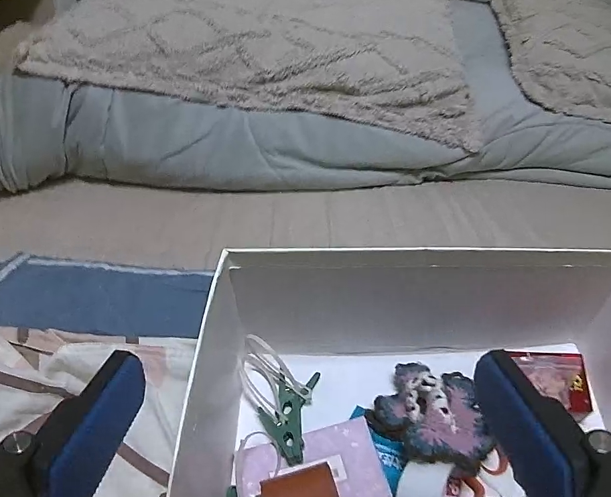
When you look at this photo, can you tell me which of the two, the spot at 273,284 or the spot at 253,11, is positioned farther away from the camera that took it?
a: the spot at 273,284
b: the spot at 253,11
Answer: b: the spot at 253,11
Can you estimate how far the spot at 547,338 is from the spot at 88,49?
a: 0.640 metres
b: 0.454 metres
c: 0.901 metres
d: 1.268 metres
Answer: a: 0.640 metres
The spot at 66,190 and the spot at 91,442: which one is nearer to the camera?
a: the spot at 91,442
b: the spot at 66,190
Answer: a: the spot at 91,442
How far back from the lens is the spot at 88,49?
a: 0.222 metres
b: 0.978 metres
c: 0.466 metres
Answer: c: 0.466 metres
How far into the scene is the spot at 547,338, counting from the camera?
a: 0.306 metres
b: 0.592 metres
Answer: a: 0.306 metres
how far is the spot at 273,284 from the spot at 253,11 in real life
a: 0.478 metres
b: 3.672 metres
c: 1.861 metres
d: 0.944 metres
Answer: a: 0.478 metres
